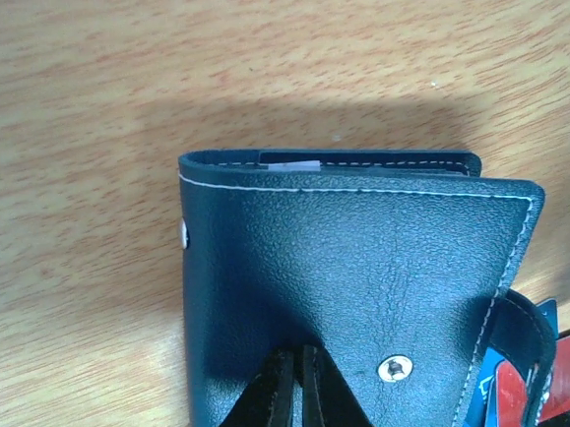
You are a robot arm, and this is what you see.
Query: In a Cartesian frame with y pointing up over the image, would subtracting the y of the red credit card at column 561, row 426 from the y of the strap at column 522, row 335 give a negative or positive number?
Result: positive
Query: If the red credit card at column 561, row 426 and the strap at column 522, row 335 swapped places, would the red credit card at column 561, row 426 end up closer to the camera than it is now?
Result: yes
